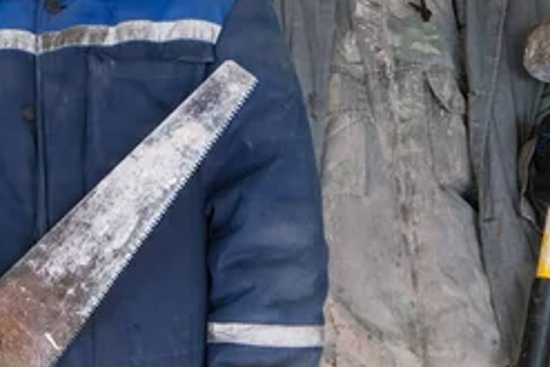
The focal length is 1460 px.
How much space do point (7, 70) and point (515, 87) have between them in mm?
648

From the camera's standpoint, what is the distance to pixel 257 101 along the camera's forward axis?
138 cm

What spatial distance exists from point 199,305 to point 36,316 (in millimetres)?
159

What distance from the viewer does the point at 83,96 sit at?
1.35 metres

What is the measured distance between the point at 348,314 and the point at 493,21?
392 mm

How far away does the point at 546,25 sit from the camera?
1.67 meters

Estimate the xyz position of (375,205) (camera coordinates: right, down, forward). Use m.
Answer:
(0.11, 0.03, 1.68)

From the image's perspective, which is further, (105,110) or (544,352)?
(544,352)

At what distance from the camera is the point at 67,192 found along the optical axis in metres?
1.35

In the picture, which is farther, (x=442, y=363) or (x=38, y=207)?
(x=442, y=363)

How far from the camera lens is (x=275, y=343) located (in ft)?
4.39

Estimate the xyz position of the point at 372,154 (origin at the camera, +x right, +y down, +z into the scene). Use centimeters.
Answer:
(11, -3, 169)

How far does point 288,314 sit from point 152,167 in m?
0.18

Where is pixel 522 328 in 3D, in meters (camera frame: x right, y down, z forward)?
(0.28, 0.17, 1.68)

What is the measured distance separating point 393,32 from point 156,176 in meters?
0.50

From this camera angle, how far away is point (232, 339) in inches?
52.8

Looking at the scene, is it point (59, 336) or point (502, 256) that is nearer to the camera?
point (59, 336)

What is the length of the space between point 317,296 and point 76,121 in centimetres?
27

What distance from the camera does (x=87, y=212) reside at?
51.8 inches

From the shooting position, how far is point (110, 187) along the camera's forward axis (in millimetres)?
1319

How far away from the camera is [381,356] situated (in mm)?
1659
